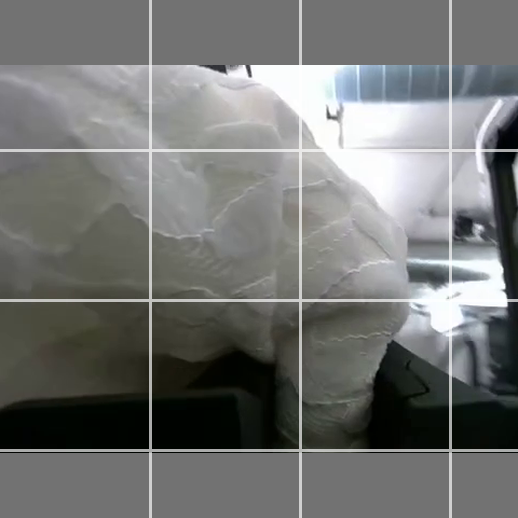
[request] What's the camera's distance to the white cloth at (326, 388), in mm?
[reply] Approx. 65 mm.
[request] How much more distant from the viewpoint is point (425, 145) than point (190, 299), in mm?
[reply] Approx. 2793 mm.
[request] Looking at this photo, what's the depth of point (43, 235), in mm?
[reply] Approx. 66 mm.
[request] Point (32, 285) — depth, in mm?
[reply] Approx. 66 mm.
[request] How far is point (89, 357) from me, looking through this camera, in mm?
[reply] Approx. 70 mm.
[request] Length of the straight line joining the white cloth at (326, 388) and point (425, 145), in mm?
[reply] Approx. 3268 mm.
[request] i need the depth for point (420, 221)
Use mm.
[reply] Approx. 3980 mm.
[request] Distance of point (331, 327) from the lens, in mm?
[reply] Approx. 66 mm.
